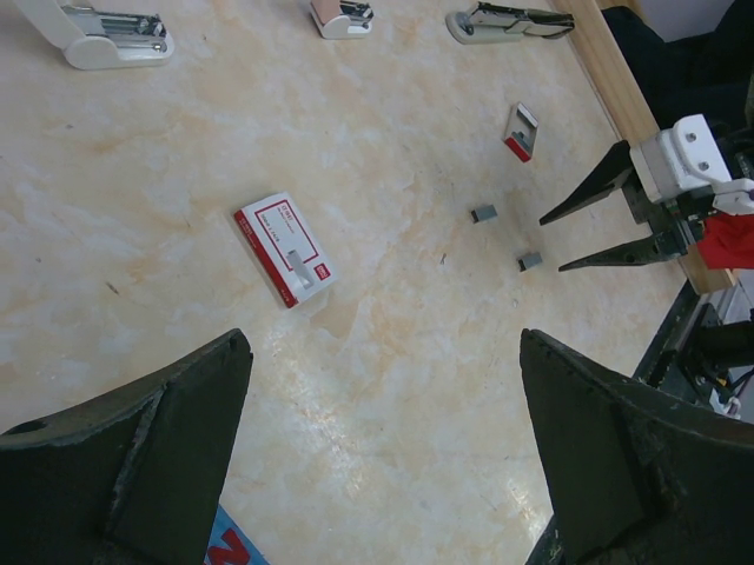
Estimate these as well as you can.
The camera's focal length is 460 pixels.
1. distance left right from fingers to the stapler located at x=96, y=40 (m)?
0.158 m to the left
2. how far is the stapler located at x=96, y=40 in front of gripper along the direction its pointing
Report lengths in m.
0.176 m
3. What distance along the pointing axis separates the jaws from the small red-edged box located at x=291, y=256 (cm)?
11.9 cm
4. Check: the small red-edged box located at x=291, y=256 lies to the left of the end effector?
yes
